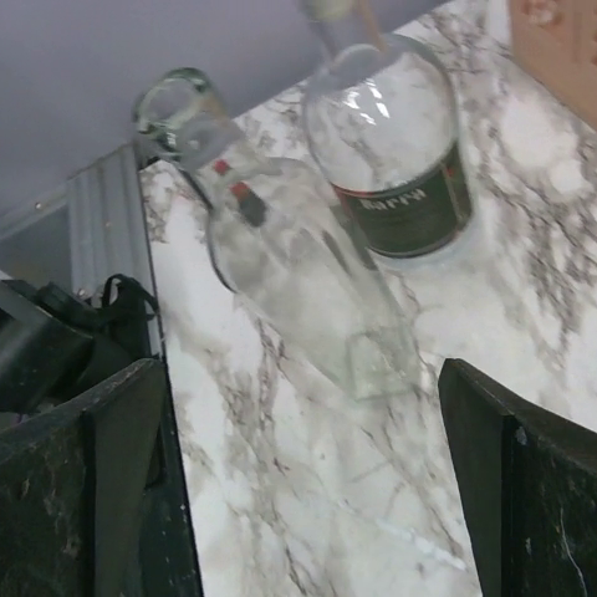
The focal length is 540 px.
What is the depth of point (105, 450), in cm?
10.8
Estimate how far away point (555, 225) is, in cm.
38.5
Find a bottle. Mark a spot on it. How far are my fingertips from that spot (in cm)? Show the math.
Where the fingertips would meet: pixel (303, 370), depth ≈ 14.9 cm
Bottle: pixel (379, 112), depth ≈ 29.3 cm
Ahead = object depth - fingertip depth = 29.3 - 14.9 = 14.4 cm
Right of the fingertips ≈ 3.6 cm
Down from the fingertips ≈ -12.2 cm
Distance = √(ahead² + right² + down²) = √(14.4² + 3.6² + (-12.2)²) = 19.2 cm
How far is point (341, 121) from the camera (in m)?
0.299
